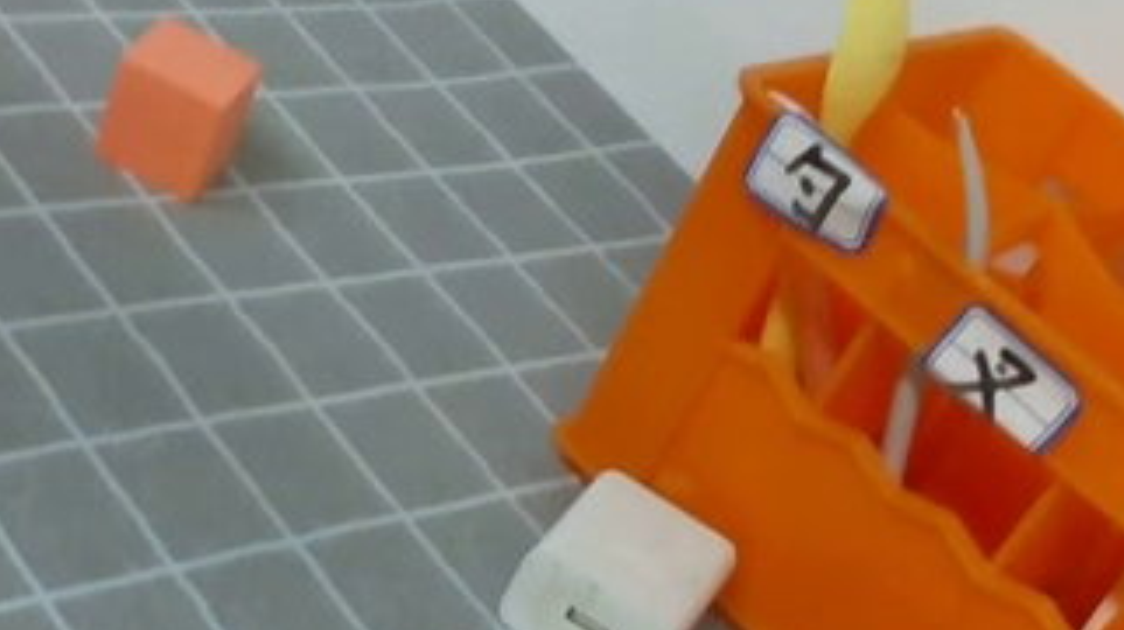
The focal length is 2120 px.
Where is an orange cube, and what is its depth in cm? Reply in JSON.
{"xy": [183, 96], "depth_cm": 65.3}
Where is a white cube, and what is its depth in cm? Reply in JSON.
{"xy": [625, 575], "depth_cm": 56.2}
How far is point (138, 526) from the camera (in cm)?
55.1
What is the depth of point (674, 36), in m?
0.810
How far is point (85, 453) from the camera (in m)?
0.562
